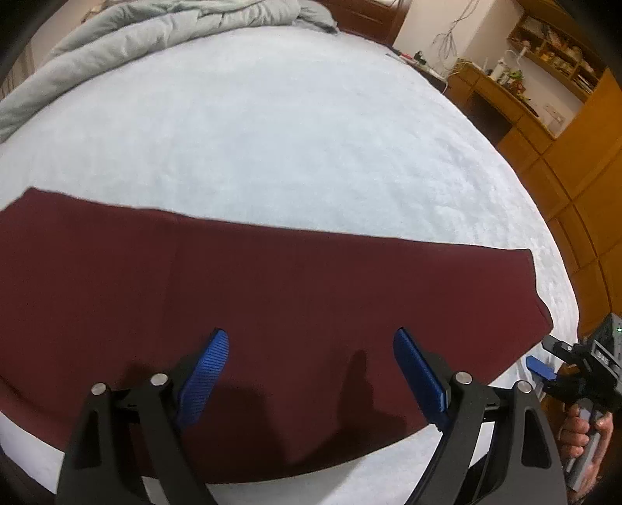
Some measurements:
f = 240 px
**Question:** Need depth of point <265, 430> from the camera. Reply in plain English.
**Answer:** Maybe 10.9 cm.

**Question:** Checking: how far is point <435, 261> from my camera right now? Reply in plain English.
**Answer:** Roughly 20.5 cm.

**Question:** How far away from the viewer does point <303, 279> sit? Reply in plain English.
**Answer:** I'd say 16.1 cm.

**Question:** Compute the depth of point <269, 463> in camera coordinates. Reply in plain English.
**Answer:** I'd say 9.9 cm.

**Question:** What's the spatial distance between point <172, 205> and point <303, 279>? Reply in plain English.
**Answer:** Looks like 12.1 cm.

